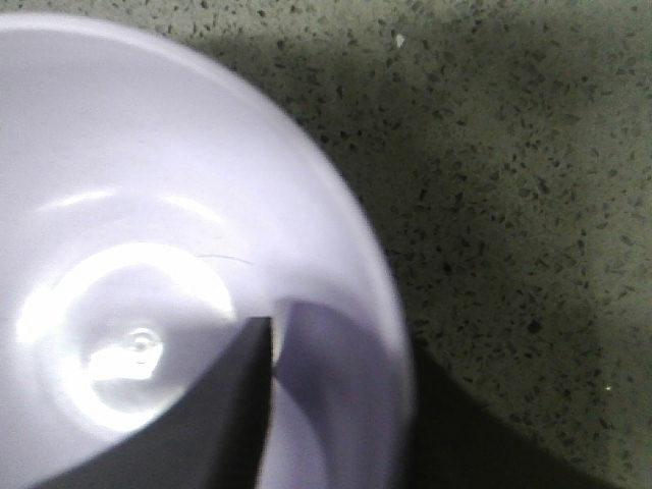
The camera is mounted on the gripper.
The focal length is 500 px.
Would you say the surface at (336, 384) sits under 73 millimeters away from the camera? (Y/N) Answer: N
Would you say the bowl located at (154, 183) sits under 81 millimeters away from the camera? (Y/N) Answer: N
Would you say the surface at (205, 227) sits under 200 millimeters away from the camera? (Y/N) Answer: Y
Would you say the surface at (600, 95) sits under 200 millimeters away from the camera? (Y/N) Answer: Y
